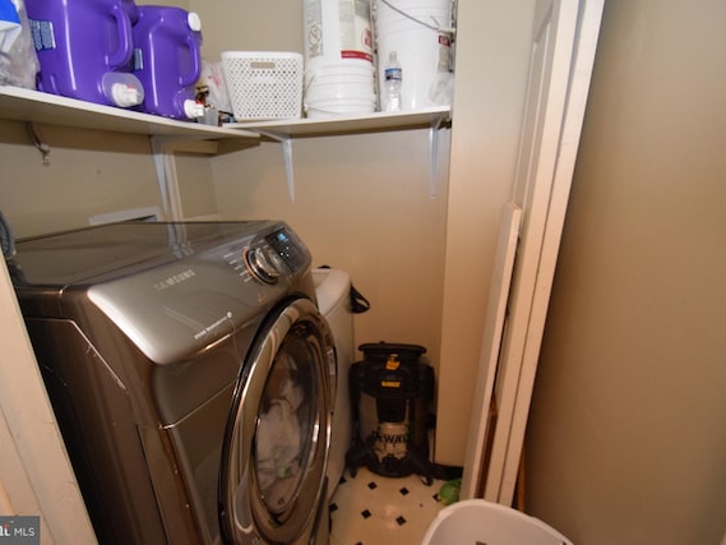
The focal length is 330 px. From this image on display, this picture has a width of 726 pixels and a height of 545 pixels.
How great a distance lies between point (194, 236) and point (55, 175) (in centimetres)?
69

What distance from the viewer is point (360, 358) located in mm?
2064

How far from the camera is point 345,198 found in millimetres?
1823

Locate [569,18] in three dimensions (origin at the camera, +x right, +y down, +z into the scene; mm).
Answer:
(446, -549, 728)

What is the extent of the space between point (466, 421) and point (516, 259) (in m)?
0.95

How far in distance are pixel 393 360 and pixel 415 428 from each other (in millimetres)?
419

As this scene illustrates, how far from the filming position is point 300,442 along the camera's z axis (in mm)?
1065

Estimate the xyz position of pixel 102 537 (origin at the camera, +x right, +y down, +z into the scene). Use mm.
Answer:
(-477, 486, 607)

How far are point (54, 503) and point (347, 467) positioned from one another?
151 cm

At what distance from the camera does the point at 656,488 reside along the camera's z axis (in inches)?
23.8

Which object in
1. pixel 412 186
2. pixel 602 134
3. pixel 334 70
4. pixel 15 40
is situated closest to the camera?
pixel 15 40

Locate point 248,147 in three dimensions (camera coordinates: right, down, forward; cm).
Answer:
(-64, -70, 186)

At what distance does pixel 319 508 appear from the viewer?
115 cm

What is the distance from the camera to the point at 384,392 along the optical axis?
160 centimetres

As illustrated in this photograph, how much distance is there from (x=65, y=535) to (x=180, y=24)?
137cm

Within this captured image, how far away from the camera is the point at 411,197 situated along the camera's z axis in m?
1.75

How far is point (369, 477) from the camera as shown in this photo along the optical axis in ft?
5.78

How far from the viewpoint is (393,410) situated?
64.7 inches

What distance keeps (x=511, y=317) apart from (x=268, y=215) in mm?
1443

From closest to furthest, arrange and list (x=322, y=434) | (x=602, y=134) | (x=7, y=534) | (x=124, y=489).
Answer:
(x=7, y=534) < (x=124, y=489) < (x=602, y=134) < (x=322, y=434)

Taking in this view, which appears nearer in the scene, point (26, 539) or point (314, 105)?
point (26, 539)

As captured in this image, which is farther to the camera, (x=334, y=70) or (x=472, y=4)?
(x=334, y=70)

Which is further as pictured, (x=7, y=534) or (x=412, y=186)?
(x=412, y=186)
